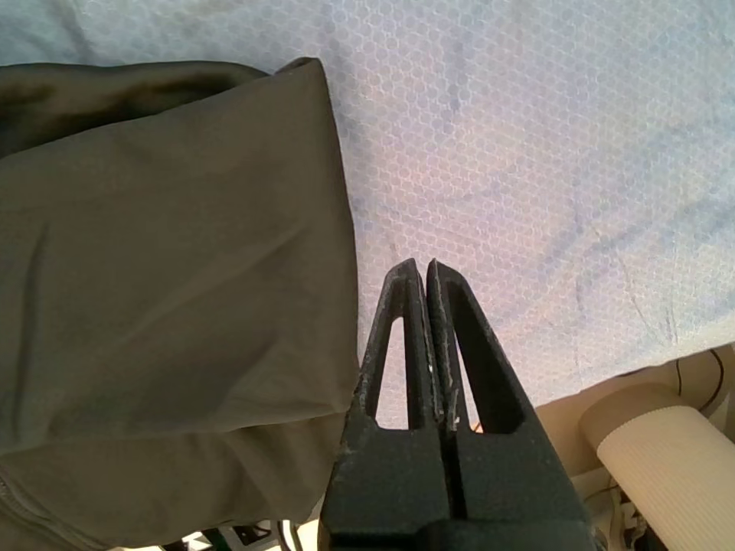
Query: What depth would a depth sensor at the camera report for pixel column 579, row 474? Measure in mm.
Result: 1358 mm
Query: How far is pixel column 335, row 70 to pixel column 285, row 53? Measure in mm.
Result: 29 mm
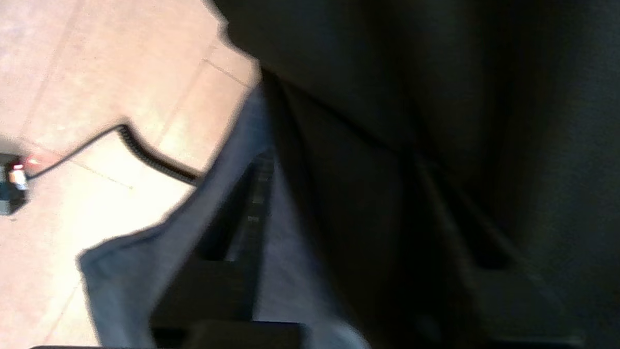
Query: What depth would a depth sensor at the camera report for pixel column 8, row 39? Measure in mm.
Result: 572 mm
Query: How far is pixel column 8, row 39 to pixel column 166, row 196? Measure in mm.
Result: 368 mm
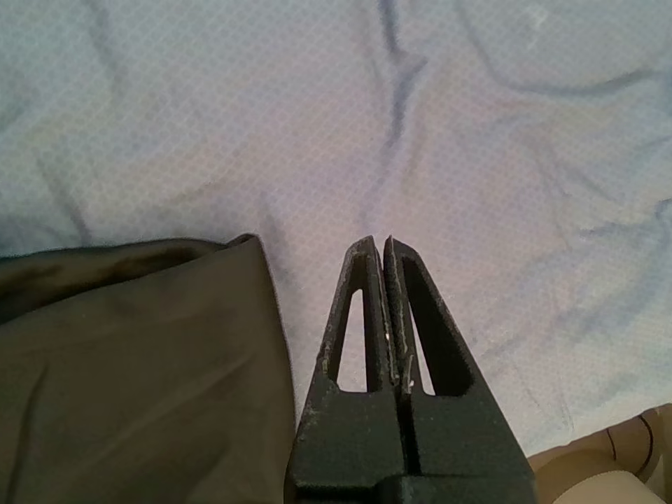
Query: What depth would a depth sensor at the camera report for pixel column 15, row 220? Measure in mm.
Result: 308 mm
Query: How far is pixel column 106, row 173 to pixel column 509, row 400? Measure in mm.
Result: 392 mm
